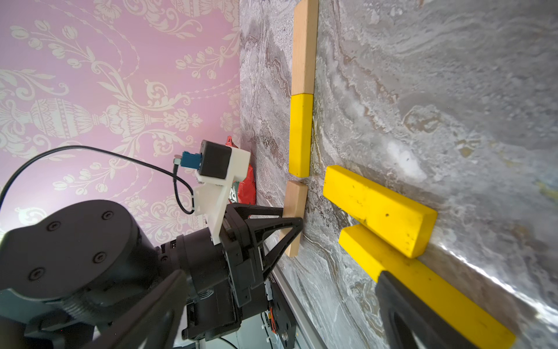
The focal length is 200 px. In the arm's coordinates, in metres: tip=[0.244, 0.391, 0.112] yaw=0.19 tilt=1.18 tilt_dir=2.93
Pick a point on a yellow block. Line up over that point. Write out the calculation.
Yellow block: at (402, 221)
Where the gripper would land: (395, 249)
Error right in the image ≈ 0.003 m
Error up in the image ≈ 0.019 m
Image right, in the arm's axes = (cos(yaw), sin(yaw)) = (cos(0.19), sin(0.19)) = (0.982, 0.189)
Image up, in the arm's axes = (-sin(yaw), cos(yaw)) = (-0.189, 0.982)
Move = error right × image right + error up × image up = 0.003 × (0.982, 0.189) + 0.019 × (-0.189, 0.982) = (-0.001, 0.019) m
New position = tip + move = (0.244, 0.391) + (-0.001, 0.019) = (0.243, 0.410) m
Distance to move = √((-0.001)² + 0.019²) = 0.019 m
Lined up already (within 0.02 m)? 0.019 < 0.02, so yes
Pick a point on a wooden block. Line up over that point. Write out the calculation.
Wooden block: at (305, 26)
Where the gripper would land: (395, 249)
Error right in the image ≈ -0.106 m
Error up in the image ≈ 0.182 m
Image right, in the arm's axes = (cos(yaw), sin(yaw)) = (cos(0.19), sin(0.19)) = (0.982, 0.189)
Image up, in the arm's axes = (-sin(yaw), cos(yaw)) = (-0.189, 0.982)
Move = error right × image right + error up × image up = -0.106 × (0.982, 0.189) + 0.182 × (-0.189, 0.982) = (-0.138, 0.159) m
New position = tip + move = (0.244, 0.391) + (-0.138, 0.159) = (0.106, 0.550) m
Distance to move = √((-0.138)² + 0.159²) = 0.211 m
Lined up already (within 0.02 m)? 0.211 ≥ 0.02, so no
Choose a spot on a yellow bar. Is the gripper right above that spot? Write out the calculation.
Yellow bar: at (301, 101)
Where the gripper would land: (395, 249)
Error right in the image ≈ -0.116 m
Error up in the image ≈ 0.113 m
Image right, in the arm's axes = (cos(yaw), sin(yaw)) = (cos(0.19), sin(0.19)) = (0.982, 0.189)
Image up, in the arm's axes = (-sin(yaw), cos(yaw)) = (-0.189, 0.982)
Move = error right × image right + error up × image up = -0.116 × (0.982, 0.189) + 0.113 × (-0.189, 0.982) = (-0.135, 0.089) m
New position = tip + move = (0.244, 0.391) + (-0.135, 0.089) = (0.109, 0.480) m
Distance to move = √((-0.135)² + 0.089²) = 0.162 m
Lined up (within 0.02 m)? 0.162 ≥ 0.02, so no
